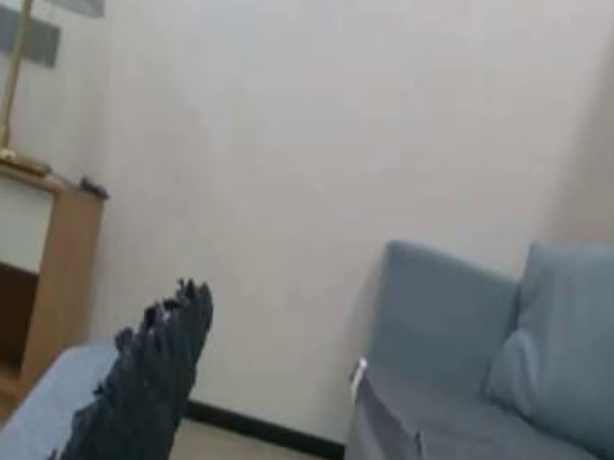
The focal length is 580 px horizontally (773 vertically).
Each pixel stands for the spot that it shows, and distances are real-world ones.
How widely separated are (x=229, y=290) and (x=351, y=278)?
380mm

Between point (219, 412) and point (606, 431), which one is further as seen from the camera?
point (219, 412)

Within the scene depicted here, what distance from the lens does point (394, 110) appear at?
1869 mm

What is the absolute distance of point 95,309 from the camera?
6.021 ft

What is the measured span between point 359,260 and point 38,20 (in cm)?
107.4

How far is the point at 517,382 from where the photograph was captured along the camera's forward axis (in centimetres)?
148.5

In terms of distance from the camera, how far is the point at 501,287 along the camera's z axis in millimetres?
1691

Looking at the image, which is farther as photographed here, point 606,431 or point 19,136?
point 19,136

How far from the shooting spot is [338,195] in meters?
1.861

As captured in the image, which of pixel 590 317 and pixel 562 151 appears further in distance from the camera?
pixel 562 151

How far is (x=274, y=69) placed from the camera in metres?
1.872

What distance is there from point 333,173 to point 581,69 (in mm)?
885

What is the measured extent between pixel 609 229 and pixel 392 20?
2.979 feet

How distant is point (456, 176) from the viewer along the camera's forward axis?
1.863m

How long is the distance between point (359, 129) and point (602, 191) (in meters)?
0.850

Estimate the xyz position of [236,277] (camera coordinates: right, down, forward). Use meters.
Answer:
(-0.210, 0.115, 1.849)

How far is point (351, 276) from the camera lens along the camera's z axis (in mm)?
1852

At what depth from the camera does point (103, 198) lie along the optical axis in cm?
172.9

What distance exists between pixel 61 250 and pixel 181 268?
380 mm

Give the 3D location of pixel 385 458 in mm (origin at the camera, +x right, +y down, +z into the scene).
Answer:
(141, 308, 1002)

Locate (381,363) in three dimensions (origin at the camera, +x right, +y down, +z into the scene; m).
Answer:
(0.225, 0.299, 1.684)
